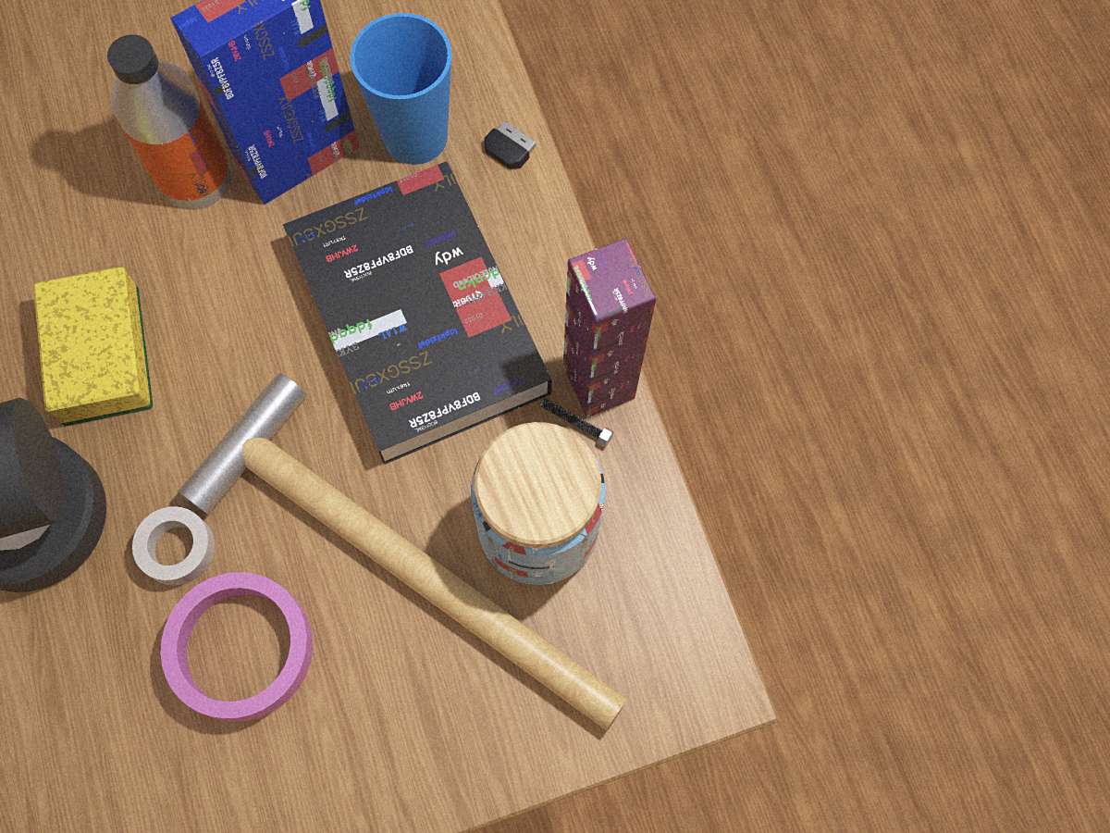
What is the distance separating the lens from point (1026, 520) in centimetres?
179.1

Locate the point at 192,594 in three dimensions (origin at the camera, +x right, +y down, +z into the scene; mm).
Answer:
(-246, 121, 831)

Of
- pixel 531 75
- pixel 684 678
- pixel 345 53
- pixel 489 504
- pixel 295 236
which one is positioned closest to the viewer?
pixel 489 504

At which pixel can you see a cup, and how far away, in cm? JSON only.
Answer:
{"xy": [405, 69], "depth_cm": 93.6}

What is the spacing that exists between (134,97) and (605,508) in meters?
0.430

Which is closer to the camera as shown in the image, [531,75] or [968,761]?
[968,761]

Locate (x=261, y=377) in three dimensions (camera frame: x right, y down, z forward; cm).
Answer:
(-21.8, -2.9, 90.8)

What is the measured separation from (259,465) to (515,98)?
36.3 centimetres

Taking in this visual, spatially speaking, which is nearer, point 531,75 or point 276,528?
point 276,528

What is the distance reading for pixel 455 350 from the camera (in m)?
0.882

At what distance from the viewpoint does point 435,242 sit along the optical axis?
35.79 inches

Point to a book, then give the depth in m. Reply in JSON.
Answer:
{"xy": [417, 311], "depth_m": 0.891}

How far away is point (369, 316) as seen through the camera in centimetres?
89.0

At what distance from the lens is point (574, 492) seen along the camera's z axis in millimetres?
758

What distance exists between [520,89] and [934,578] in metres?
1.084

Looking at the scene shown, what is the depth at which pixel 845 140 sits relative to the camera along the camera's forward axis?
1.995 metres

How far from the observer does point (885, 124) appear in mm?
2005

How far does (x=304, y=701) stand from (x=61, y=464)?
236mm

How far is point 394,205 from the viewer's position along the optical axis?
0.919 m
